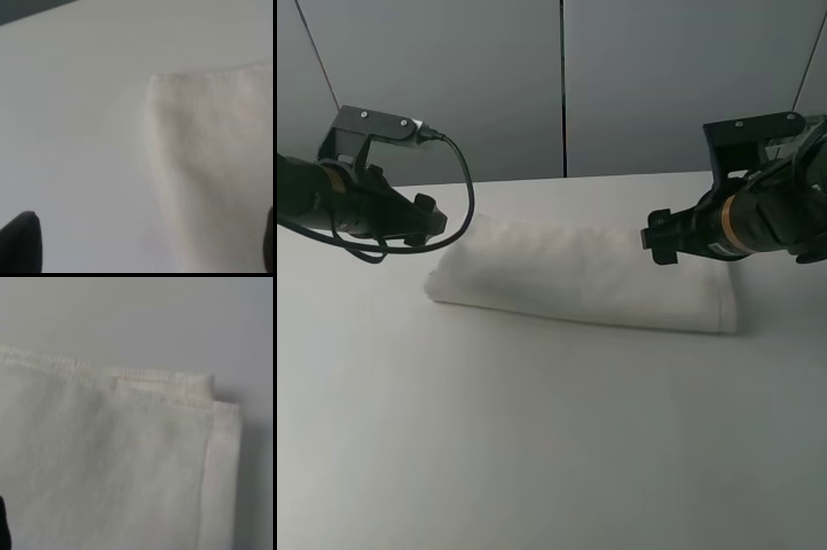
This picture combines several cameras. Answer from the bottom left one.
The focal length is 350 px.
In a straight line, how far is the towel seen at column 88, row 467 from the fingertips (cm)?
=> About 10.0 cm.
